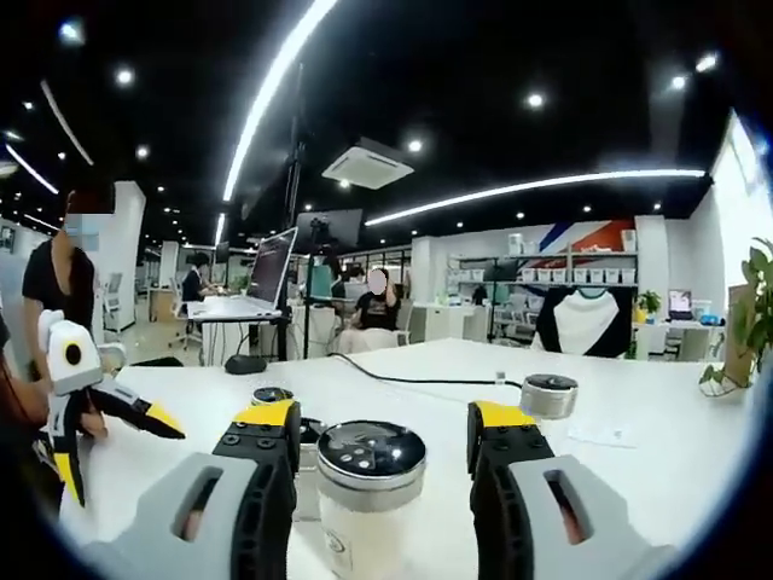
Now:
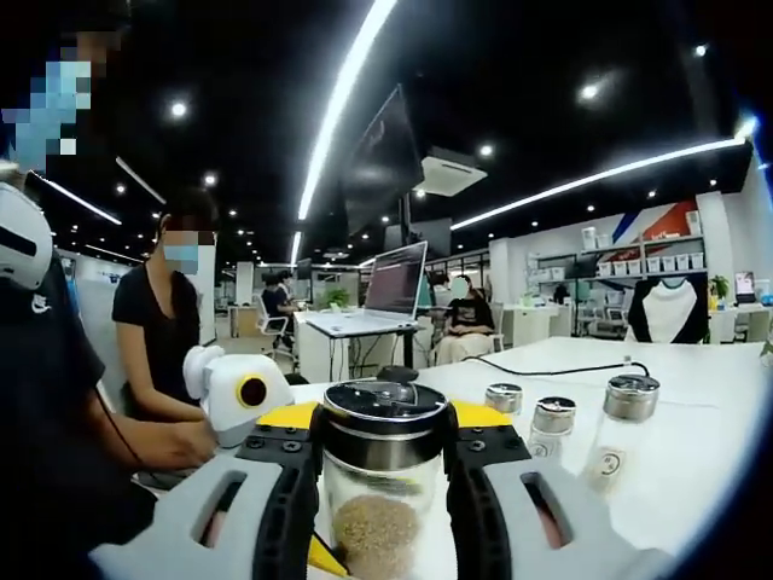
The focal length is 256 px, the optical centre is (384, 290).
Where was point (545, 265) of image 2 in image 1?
[466, 266]
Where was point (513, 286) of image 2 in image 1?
[433, 285]
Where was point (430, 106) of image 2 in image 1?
[366, 97]
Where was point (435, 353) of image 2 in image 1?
[336, 346]
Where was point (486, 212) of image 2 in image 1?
[411, 208]
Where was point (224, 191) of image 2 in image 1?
[153, 166]
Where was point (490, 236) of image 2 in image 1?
[414, 233]
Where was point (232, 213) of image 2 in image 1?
[160, 189]
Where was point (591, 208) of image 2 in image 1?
[520, 215]
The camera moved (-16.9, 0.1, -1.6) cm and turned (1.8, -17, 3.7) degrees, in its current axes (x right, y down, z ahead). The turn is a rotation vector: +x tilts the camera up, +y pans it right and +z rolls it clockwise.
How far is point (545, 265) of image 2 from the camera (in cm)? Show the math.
In image 1: (466, 266)
Lens distortion: too large to triangulate
Depth ≈ 452.8 cm
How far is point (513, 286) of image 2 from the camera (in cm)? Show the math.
In image 1: (433, 285)
Lens distortion: too large to triangulate
Depth ≈ 502.7 cm
